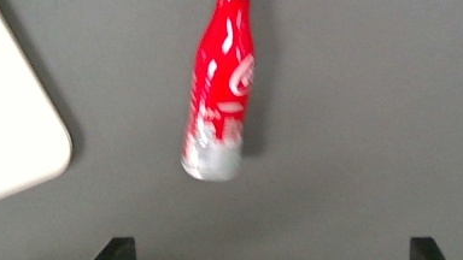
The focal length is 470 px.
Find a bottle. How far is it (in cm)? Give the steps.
Pixel: (223, 74)
Edge pixels: (193, 69), (253, 79)
Span in the image = sqrt((253 - 193)^2 + (79 - 69)^2) = 61 px
Physical span ≈ 5.1 cm
Distance from the camera = focal length * physical span / span in the image = 470 * 5.1 / 61 = 39.3 cm
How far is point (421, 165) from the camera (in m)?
0.46
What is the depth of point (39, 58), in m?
0.44
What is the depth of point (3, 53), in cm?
43.4
